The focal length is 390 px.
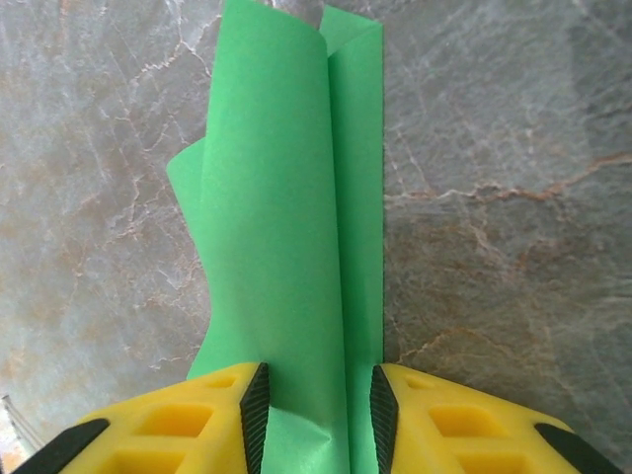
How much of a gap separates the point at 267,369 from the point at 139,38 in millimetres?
100

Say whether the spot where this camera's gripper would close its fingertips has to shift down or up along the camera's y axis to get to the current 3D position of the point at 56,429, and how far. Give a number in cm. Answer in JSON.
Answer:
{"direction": "down", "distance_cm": 16.3}

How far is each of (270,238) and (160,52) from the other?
6.7cm

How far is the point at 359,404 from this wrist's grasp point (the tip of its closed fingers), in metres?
0.012

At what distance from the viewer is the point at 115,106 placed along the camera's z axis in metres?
0.132

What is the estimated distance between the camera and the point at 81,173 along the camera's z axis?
16.5cm

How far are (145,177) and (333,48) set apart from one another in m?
0.087

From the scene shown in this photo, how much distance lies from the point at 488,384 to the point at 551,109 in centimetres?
5.2

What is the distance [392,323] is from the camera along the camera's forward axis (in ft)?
0.281

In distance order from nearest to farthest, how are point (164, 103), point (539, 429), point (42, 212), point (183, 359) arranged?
1. point (539, 429)
2. point (164, 103)
3. point (183, 359)
4. point (42, 212)

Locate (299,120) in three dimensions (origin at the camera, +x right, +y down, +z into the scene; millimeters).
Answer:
(-4, -22, 75)

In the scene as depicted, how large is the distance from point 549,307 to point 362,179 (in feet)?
0.132

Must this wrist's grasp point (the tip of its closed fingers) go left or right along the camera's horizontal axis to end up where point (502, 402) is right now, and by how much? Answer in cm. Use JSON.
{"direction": "right", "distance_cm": 3.3}

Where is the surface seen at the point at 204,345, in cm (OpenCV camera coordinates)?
(-4.0, 3.9, 13.5)

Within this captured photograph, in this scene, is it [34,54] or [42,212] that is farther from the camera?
[42,212]

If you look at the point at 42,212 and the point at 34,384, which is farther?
the point at 34,384

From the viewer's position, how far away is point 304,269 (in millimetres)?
83

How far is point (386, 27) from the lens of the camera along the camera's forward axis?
0.221 feet

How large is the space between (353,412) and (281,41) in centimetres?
8.6

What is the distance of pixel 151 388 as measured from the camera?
190 millimetres

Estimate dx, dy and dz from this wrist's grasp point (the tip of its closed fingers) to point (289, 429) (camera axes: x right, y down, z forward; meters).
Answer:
(-0.008, 0.015, 0.006)

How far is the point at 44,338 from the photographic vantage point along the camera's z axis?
30.2cm

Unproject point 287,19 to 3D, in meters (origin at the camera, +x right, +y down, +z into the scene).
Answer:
(-0.006, -0.041, 0.073)

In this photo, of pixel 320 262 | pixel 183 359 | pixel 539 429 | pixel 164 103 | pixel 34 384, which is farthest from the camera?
pixel 34 384

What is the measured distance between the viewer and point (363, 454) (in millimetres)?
97

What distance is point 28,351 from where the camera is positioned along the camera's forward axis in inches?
14.09
